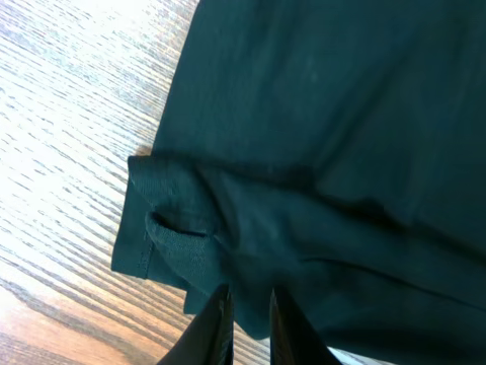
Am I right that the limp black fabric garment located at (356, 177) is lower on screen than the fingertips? No.
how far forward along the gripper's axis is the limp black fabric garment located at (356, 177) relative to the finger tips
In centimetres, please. That'd be 9.9 centimetres.
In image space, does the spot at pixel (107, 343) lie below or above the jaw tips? The spot at pixel (107, 343) appears below the jaw tips in the camera image.
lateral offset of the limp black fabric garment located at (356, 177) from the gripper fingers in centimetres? Probably 5.9 centimetres to the right.
